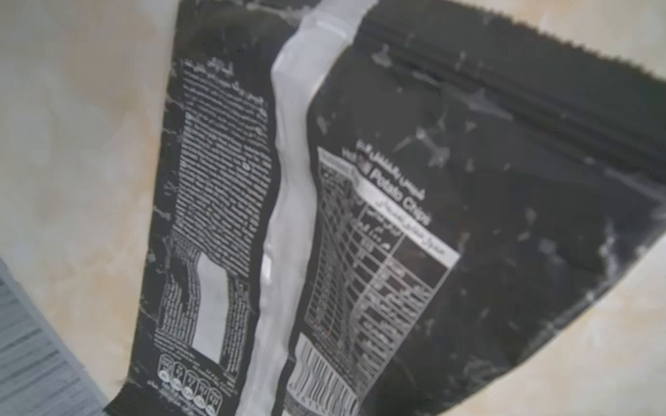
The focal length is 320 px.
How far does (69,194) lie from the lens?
15.7 centimetres

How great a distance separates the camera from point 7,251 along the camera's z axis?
0.17m

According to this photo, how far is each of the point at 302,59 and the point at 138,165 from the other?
9.0 centimetres

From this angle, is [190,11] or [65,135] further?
[65,135]

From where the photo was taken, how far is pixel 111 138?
148 millimetres

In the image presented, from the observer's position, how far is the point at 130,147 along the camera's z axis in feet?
0.48

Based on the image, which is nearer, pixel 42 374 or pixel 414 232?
pixel 414 232

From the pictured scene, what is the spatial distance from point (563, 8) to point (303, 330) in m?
0.14

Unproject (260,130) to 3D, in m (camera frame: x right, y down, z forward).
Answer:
(-0.024, -0.024, 0.118)

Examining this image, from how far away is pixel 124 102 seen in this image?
0.14m

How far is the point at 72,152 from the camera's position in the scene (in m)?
0.15

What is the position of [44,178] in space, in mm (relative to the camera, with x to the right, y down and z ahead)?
(-125, -10, 158)

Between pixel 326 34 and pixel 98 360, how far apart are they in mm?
186

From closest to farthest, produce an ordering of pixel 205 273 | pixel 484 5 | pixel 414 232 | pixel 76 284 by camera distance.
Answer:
1. pixel 414 232
2. pixel 484 5
3. pixel 205 273
4. pixel 76 284

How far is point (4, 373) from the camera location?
173 mm

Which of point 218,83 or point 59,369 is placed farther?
point 59,369

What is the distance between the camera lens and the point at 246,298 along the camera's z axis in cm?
13.7

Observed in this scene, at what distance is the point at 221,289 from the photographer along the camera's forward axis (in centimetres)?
14.3

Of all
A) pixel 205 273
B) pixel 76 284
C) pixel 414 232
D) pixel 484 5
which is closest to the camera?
pixel 414 232

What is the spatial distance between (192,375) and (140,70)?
0.13m

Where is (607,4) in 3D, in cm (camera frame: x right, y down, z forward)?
(8.9, -6.1, 10.6)

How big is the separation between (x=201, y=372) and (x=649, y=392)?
20.2cm

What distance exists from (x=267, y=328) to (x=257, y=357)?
0.02 metres
